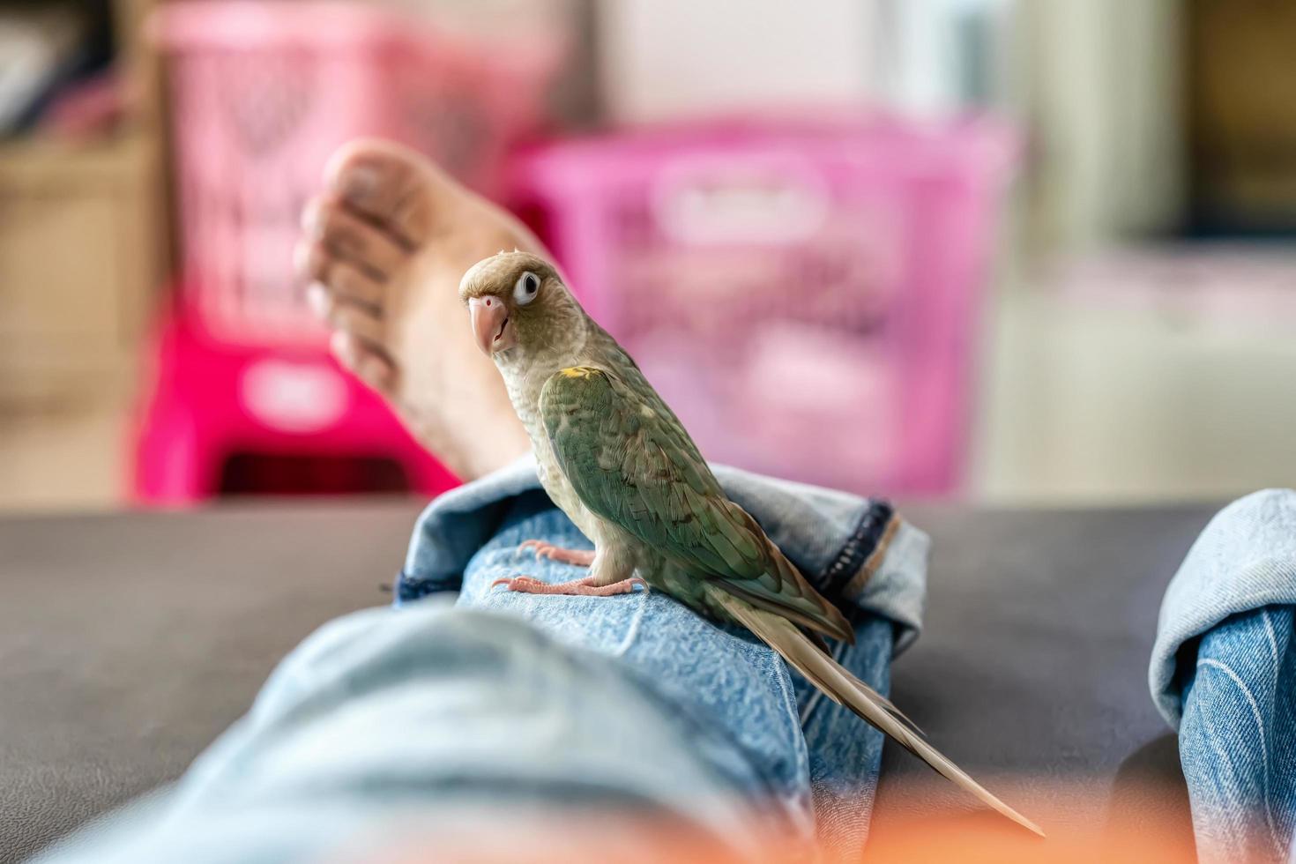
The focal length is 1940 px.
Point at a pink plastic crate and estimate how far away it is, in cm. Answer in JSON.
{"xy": [791, 284], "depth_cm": 160.9}
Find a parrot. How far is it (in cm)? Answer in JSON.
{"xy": [656, 494], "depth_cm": 61.2}
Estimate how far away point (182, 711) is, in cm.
75.5
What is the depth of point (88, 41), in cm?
190.8
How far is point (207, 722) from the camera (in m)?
0.74
